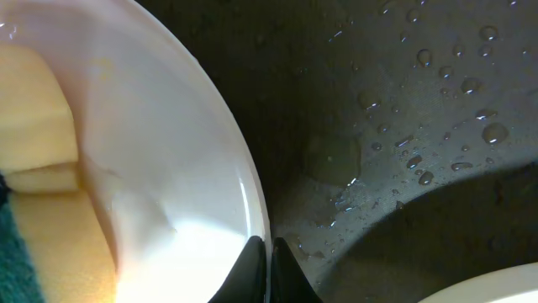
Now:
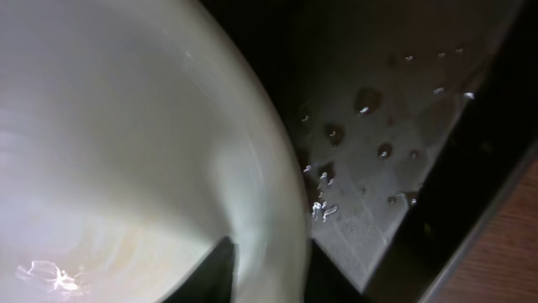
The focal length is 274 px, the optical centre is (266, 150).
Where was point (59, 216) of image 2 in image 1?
out of view
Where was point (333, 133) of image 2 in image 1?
moved
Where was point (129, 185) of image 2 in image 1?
out of view
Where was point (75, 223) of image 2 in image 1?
out of view
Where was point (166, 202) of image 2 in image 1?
out of view
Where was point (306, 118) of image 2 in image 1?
moved
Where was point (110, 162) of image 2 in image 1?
out of view
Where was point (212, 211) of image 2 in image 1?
out of view
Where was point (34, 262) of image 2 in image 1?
out of view
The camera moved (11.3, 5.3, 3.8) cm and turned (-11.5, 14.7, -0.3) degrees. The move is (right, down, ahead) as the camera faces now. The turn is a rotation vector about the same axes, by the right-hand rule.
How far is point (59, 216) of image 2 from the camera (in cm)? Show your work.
Match in image 1: out of view, so can't triangulate
Depth by eye ≈ 9.1 cm
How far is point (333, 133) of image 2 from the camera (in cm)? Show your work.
Match in image 1: it moved, so can't triangulate
Depth by eye ≈ 8.7 cm
